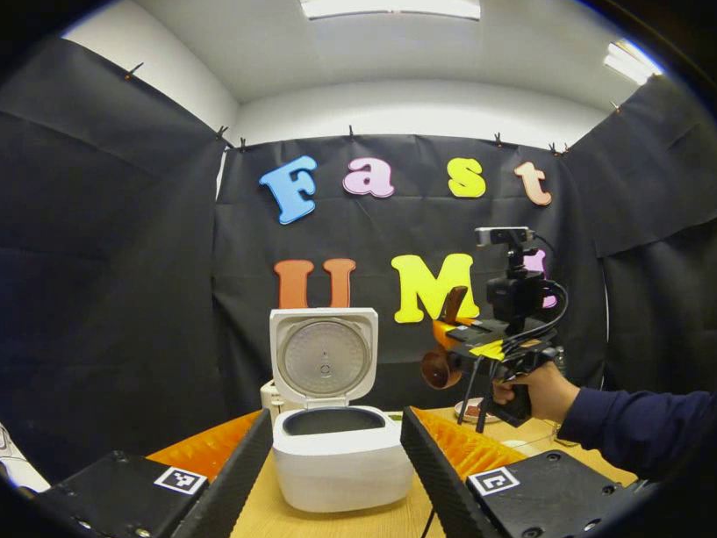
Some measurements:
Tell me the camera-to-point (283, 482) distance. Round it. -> ~28 centimetres
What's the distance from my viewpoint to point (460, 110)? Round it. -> ~170 centimetres
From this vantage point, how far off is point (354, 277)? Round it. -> ~109 centimetres
